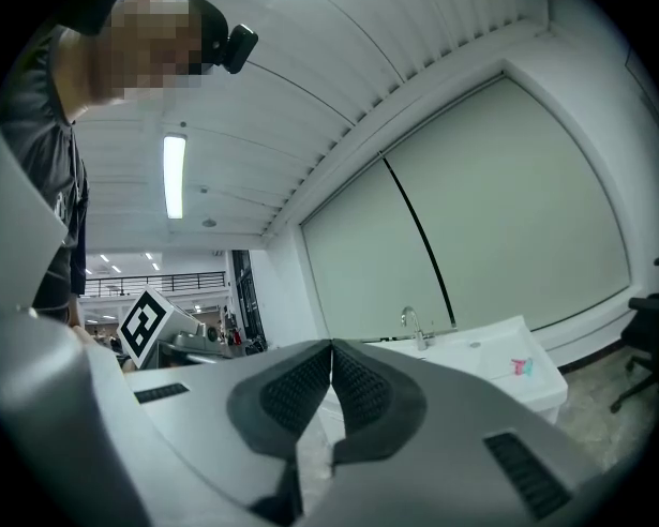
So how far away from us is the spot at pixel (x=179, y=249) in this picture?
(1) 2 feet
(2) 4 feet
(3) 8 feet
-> 3
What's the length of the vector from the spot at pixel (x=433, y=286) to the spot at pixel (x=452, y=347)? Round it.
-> 3 feet
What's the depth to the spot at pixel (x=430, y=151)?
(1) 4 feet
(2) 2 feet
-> 1
